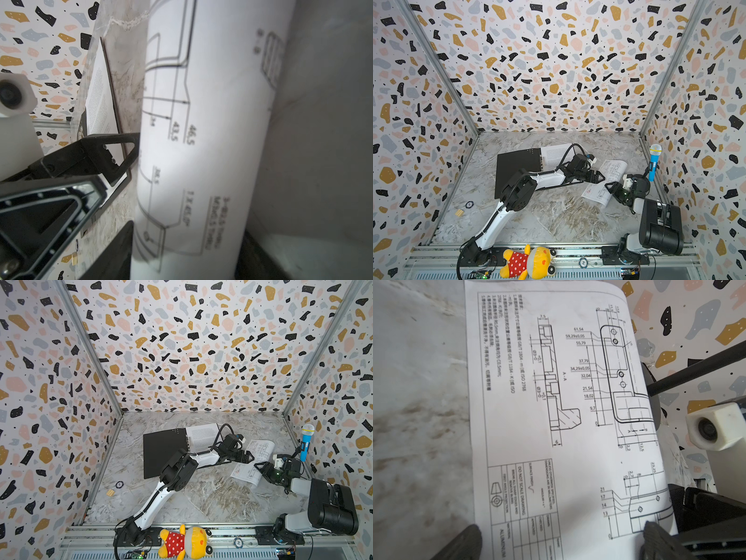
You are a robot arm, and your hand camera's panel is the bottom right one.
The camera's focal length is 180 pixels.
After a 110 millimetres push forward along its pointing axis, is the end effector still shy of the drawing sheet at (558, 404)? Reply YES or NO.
NO
